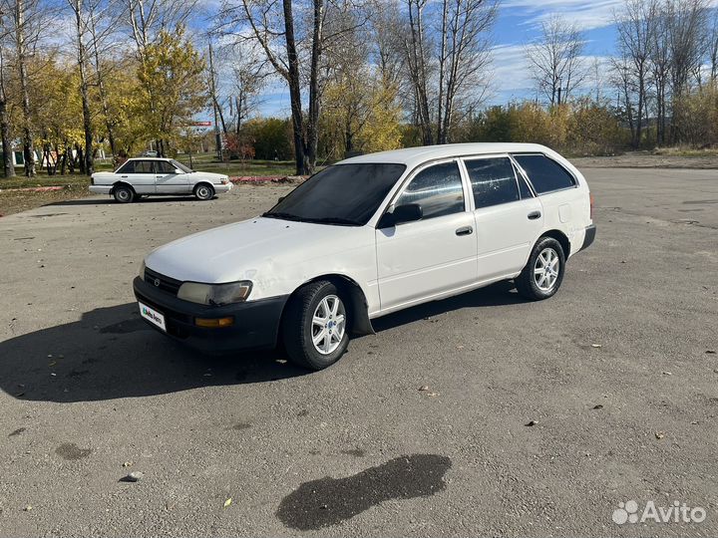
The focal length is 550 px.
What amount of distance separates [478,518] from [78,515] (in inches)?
76.5

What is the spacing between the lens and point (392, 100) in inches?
1630

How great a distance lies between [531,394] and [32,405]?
11.5 feet

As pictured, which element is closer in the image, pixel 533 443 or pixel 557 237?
pixel 533 443

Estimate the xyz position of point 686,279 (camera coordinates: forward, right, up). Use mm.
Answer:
(6797, 4069, -130)

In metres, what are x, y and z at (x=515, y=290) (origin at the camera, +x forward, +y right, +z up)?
(6.54, 1.86, -0.26)

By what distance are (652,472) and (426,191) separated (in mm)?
2903

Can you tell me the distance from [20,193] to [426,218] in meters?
22.5

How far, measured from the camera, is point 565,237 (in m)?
6.23

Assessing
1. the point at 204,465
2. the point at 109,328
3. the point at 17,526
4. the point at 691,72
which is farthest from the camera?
the point at 691,72

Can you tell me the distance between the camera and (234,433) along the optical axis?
11.3 feet

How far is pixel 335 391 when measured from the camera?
13.2ft

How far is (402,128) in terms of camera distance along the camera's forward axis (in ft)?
166

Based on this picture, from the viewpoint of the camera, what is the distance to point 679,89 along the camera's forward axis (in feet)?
179

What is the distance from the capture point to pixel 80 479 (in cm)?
299

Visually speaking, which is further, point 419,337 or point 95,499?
point 419,337

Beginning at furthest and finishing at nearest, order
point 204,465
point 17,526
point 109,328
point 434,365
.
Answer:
point 109,328 > point 434,365 > point 204,465 > point 17,526

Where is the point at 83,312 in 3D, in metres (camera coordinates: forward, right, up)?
(6.02, -3.03, -0.48)

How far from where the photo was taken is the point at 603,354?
455cm

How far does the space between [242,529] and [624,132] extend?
6254cm

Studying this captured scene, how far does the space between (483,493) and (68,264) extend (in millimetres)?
7813

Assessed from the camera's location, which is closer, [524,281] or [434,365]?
[434,365]

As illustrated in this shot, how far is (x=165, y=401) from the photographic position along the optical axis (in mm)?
3889
